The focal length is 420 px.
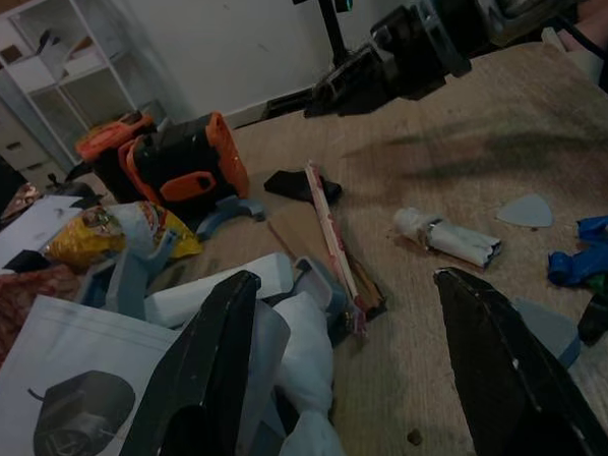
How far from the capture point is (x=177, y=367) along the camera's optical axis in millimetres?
74

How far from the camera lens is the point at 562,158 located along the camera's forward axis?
0.29 metres

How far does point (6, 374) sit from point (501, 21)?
1.172ft

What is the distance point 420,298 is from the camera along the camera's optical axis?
0.796 ft

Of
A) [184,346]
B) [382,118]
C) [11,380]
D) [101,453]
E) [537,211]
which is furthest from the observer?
[382,118]

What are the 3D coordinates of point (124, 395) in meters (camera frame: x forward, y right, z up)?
(0.202, -0.088, -0.082)

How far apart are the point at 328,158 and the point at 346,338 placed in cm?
20.7

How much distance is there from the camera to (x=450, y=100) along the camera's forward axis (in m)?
0.40

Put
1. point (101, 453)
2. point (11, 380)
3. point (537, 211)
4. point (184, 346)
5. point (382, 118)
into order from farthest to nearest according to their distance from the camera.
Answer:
point (382, 118) → point (537, 211) → point (11, 380) → point (101, 453) → point (184, 346)

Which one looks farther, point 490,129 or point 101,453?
point 490,129

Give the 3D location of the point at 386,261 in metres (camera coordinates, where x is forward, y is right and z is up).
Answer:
(0.274, 0.056, -0.022)

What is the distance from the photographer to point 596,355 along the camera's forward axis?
18.6 centimetres

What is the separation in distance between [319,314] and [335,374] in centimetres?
3.5

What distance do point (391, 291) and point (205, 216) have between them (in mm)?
203

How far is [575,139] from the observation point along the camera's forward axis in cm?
30.0

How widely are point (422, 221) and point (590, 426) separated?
0.686ft

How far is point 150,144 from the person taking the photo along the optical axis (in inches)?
14.56

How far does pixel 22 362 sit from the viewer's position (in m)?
0.22

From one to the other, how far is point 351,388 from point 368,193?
0.550ft

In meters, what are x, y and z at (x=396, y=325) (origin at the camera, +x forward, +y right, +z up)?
(0.235, 0.054, -0.056)

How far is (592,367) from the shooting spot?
0.18 m

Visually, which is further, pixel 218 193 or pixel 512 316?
pixel 218 193

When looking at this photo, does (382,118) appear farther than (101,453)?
Yes
